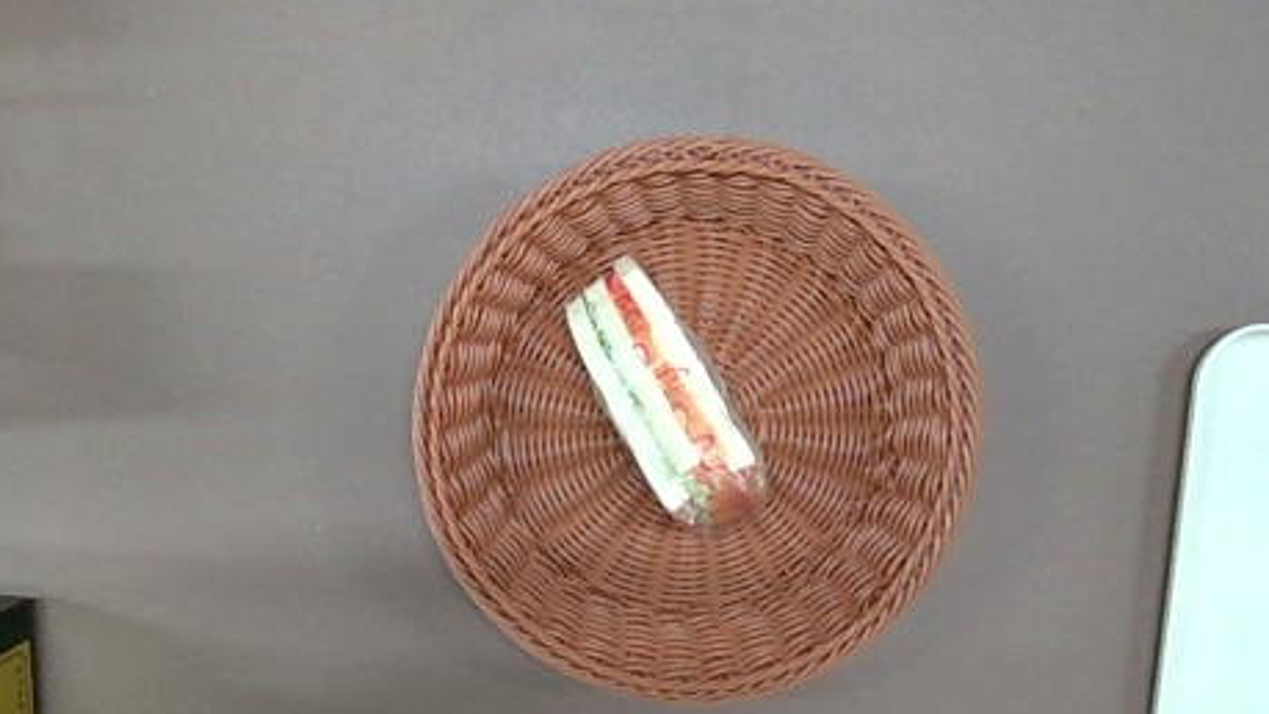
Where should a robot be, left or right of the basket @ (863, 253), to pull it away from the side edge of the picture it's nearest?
left
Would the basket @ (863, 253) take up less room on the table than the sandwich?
no
